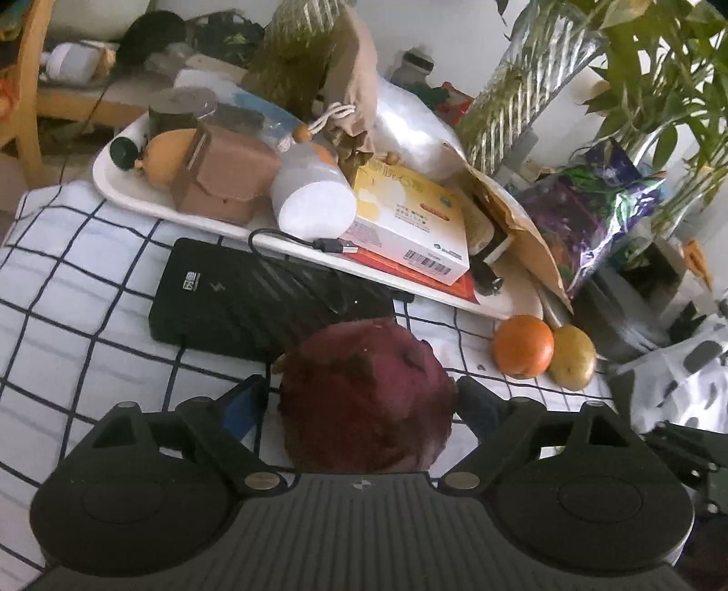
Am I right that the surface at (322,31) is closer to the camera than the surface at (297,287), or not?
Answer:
No
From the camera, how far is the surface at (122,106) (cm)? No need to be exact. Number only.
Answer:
38
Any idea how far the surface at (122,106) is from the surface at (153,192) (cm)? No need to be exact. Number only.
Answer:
40
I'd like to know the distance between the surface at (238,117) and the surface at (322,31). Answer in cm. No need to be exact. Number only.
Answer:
15
